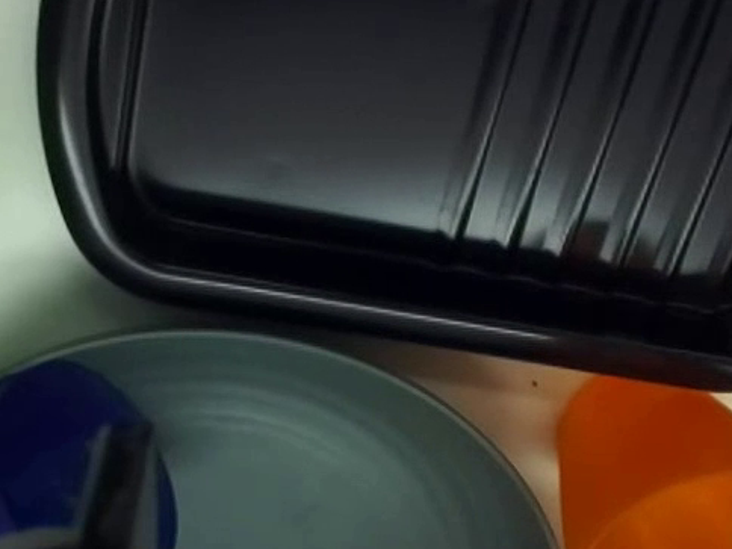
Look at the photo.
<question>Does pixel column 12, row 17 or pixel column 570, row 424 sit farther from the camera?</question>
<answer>pixel column 570, row 424</answer>
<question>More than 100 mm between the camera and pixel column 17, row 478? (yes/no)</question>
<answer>yes</answer>
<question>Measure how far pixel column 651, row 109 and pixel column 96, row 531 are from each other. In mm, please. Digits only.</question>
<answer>259</answer>
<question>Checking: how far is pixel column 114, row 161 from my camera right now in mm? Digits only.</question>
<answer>321</answer>
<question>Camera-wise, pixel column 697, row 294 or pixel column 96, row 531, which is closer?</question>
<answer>pixel column 96, row 531</answer>
